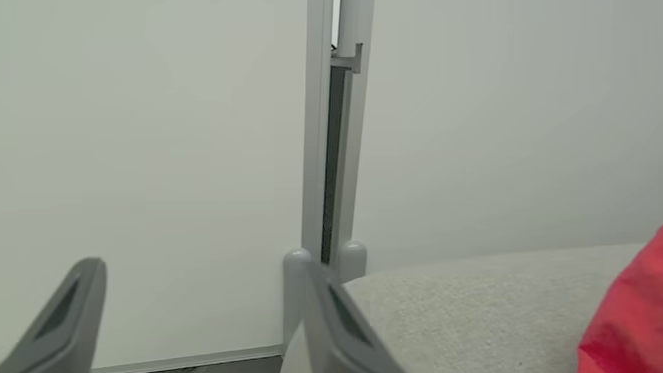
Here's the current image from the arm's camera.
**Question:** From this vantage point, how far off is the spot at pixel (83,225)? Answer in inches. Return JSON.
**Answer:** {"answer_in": 21.8}

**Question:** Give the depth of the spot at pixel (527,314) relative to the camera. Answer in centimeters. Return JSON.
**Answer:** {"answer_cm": 35.1}

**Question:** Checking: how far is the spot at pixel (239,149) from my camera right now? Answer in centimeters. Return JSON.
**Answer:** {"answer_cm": 59.7}

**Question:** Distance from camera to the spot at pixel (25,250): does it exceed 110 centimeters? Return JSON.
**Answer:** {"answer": false}

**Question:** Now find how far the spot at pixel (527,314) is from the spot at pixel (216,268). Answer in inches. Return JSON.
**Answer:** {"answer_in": 15.8}

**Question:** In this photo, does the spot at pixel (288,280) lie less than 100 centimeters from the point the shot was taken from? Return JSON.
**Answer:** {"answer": true}

